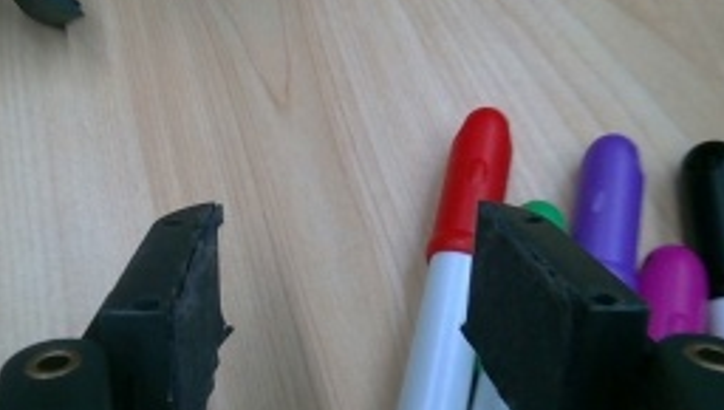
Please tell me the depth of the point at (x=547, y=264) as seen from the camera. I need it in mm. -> Its depth is about 80 millimeters.
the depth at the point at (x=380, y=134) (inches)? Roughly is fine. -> 7 inches or so.
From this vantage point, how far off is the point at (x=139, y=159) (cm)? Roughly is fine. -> It's about 17 centimeters away.
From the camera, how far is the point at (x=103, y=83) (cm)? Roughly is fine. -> Maybe 17 centimeters.
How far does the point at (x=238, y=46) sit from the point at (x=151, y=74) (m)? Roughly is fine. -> About 0.03 meters, straight-line.
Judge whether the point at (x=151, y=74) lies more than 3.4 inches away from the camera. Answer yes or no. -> Yes.
